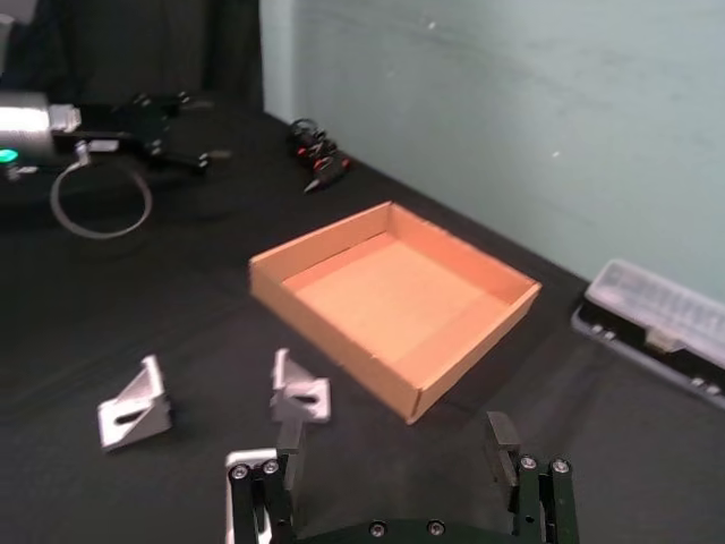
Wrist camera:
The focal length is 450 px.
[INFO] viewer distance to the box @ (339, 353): 367mm.
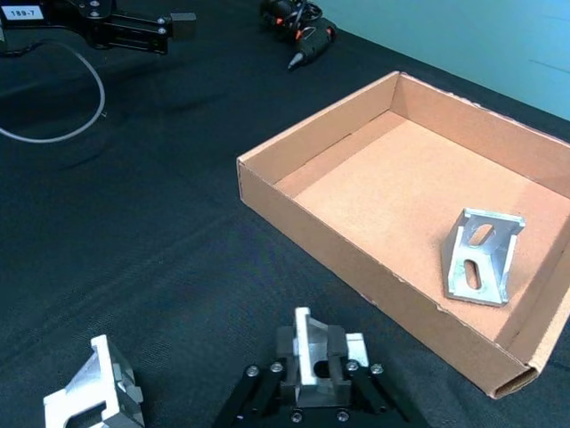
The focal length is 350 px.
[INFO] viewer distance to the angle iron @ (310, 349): 145mm.
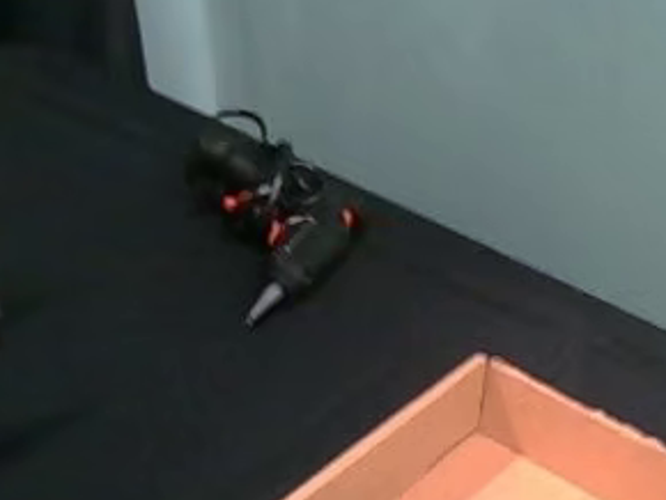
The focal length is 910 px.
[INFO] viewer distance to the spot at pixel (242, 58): 1076mm.
